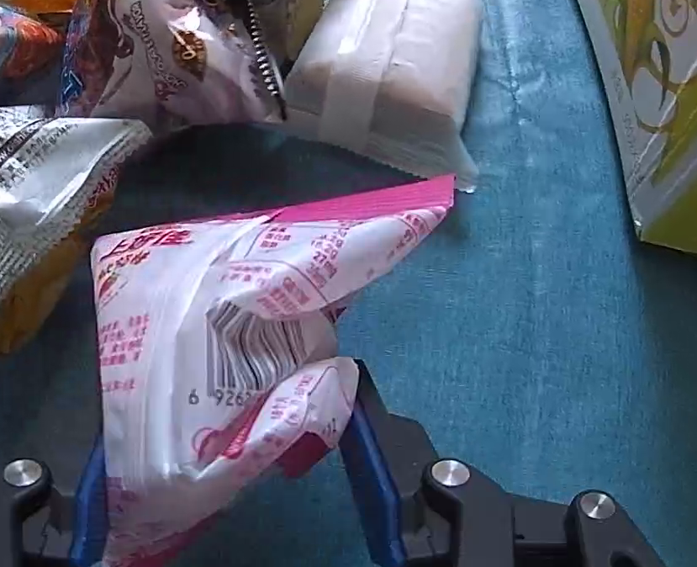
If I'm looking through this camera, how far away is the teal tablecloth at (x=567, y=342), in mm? About 165 millimetres.
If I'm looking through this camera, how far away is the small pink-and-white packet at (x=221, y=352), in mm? About 82 millimetres.
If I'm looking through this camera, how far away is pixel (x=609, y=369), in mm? About 163 millimetres.
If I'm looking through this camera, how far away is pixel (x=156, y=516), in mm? About 77 millimetres.
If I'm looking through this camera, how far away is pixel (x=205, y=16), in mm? About 128 millimetres.
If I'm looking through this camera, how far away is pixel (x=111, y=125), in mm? About 125 millimetres.
